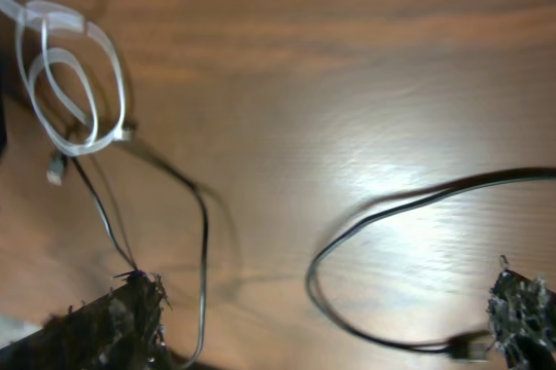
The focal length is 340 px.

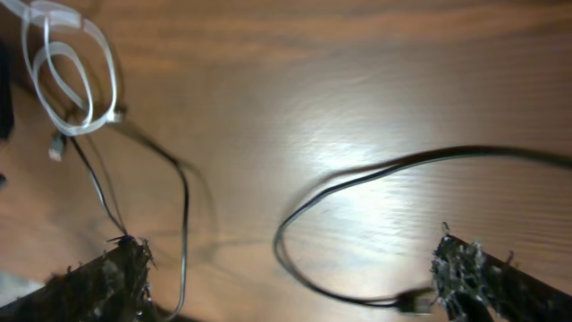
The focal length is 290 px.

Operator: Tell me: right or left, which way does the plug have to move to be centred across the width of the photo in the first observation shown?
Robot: left
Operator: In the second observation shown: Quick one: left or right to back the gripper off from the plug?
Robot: left
